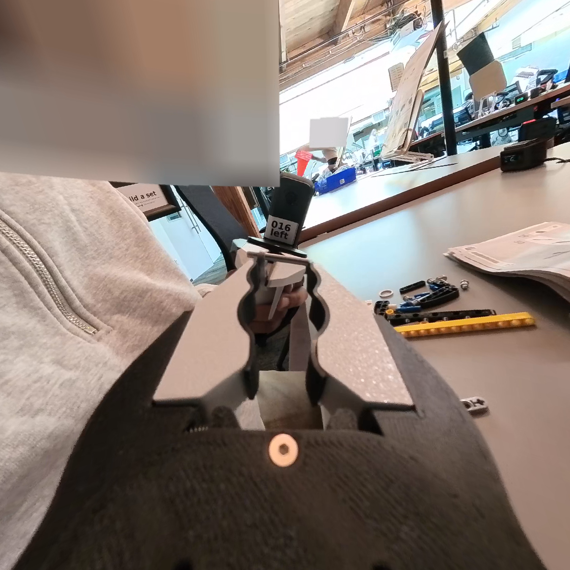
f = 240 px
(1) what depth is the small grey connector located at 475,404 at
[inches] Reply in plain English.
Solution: The camera is separated from the small grey connector located at 475,404 by 5.7in.
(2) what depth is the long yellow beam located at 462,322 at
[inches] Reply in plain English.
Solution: The camera is separated from the long yellow beam located at 462,322 by 8.0in.
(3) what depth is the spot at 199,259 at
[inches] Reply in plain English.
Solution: The camera is separated from the spot at 199,259 by 193.0in.
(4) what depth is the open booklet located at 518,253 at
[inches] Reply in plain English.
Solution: The camera is separated from the open booklet located at 518,253 by 10.3in.
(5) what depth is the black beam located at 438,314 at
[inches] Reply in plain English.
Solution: The camera is separated from the black beam located at 438,314 by 8.7in.
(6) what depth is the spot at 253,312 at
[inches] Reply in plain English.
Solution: The camera is separated from the spot at 253,312 by 4.4in.
